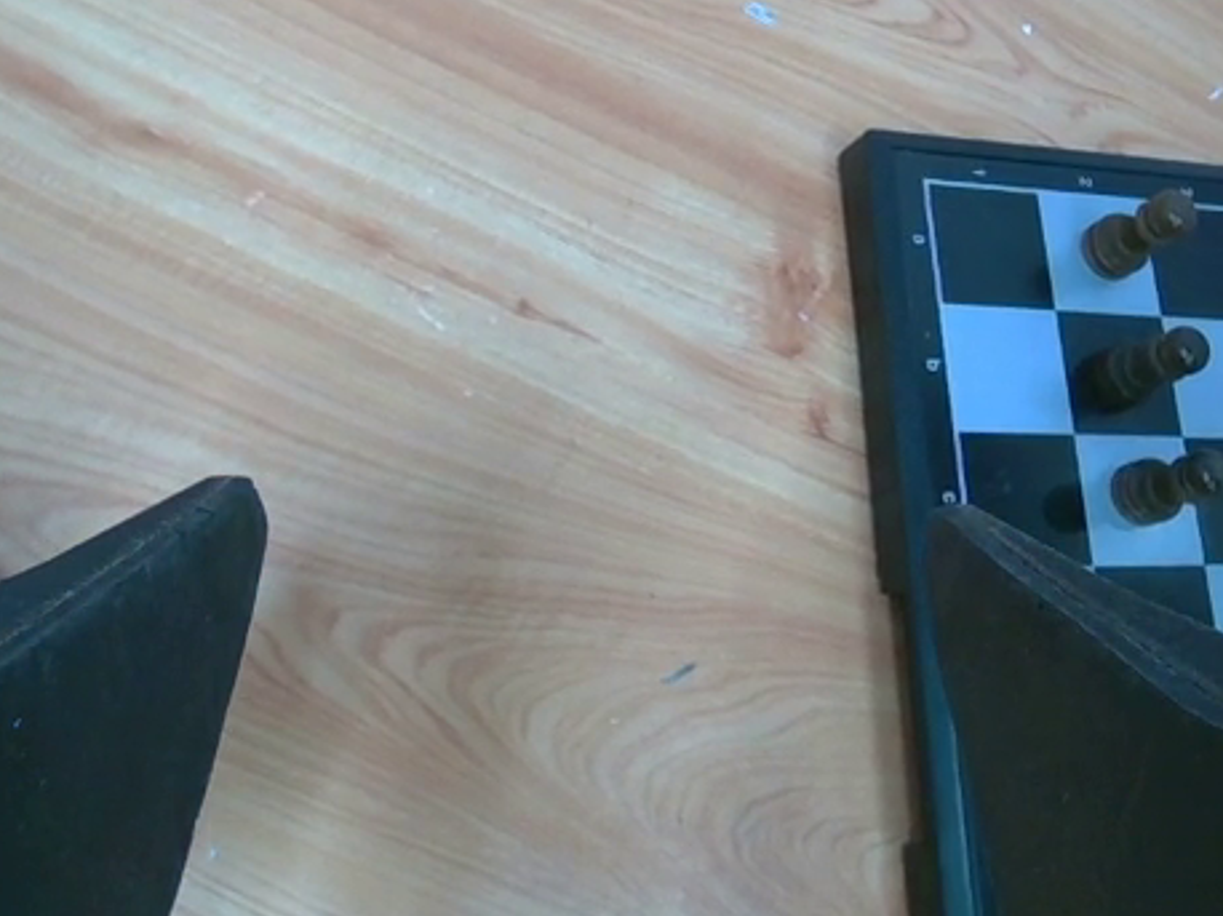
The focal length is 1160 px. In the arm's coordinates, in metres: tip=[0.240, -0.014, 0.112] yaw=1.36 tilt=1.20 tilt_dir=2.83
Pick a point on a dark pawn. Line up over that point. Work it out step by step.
Dark pawn: pixel (1128, 233)
Going straight down, the gripper lands at: (470, 612)
Error right in the picture ≈ 0.152 m
Error up in the picture ≈ 0.095 m
Picture right, in the arm's axes = (cos(yaw), sin(yaw)) = (cos(1.36), sin(1.36)) = (0.209, 0.978)
Picture up, in the arm's axes = (-sin(yaw), cos(yaw)) = (-0.978, 0.209)
Move = error right × picture right + error up × picture up = 0.152 × (0.209, 0.978) + 0.095 × (-0.978, 0.209) = (-0.061, 0.169) m
Target = tip + move = (0.240, -0.014) + (-0.061, 0.169) = (0.179, 0.155) m
Length of the move = √((-0.061)² + 0.169²) = 0.180 m
Lined up already (within 0.02 m)? 0.180 ≥ 0.02, so no
